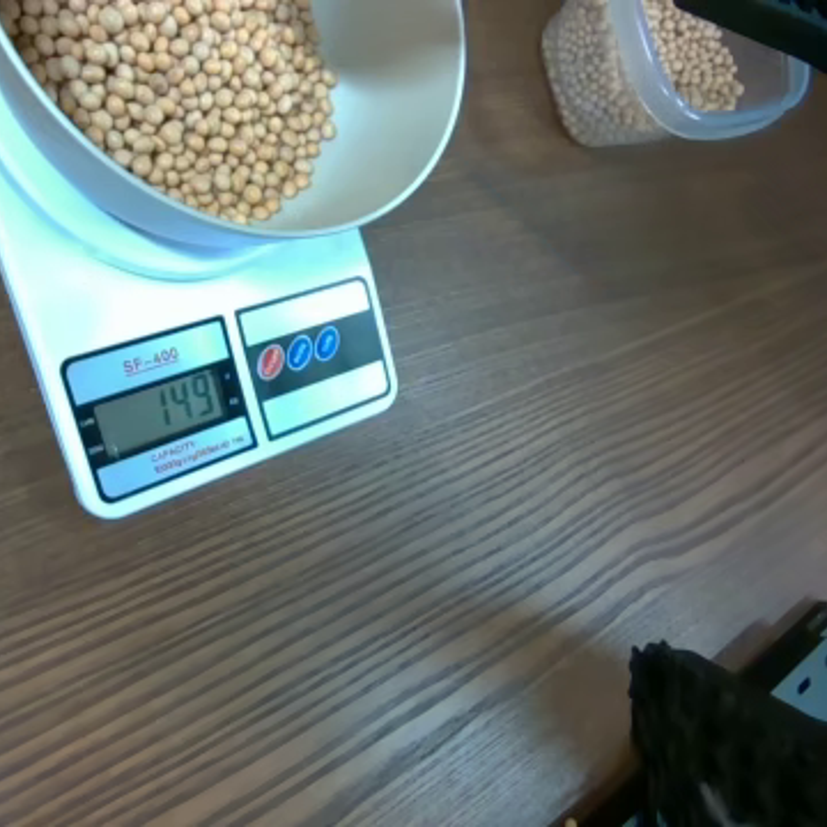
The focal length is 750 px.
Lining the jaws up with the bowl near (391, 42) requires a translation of 0.033 m right and 0.075 m up.
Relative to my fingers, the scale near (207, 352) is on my left.
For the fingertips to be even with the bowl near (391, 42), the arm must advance 0.248 m.
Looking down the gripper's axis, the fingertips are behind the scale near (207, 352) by 0.204 m.
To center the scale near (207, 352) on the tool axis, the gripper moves 0.038 m left and 0.035 m down.
